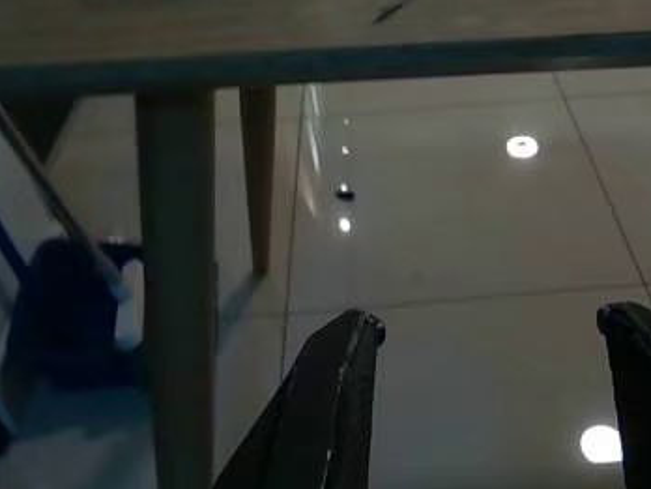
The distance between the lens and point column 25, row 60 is 33.4 cm.
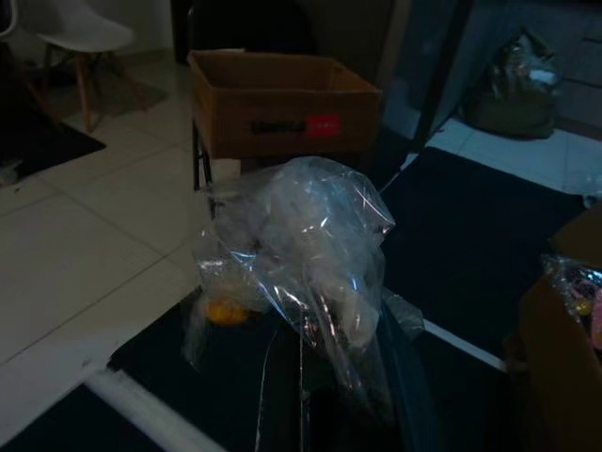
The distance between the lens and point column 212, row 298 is 9.1 cm.
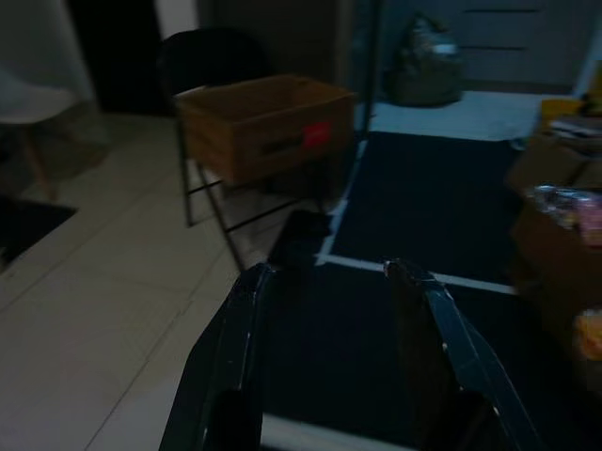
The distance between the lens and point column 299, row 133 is 109.1 cm.
